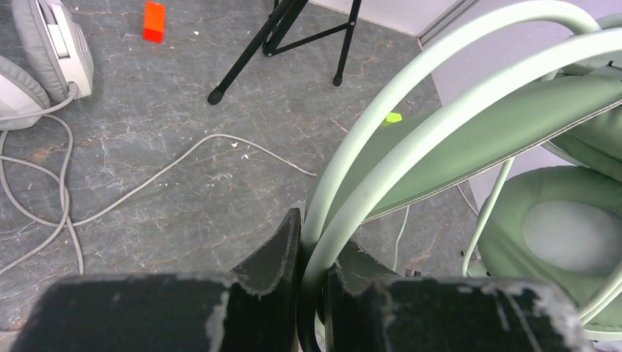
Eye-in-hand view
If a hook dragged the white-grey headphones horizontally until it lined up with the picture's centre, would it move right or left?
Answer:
right
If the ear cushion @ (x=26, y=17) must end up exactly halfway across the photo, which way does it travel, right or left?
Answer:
right
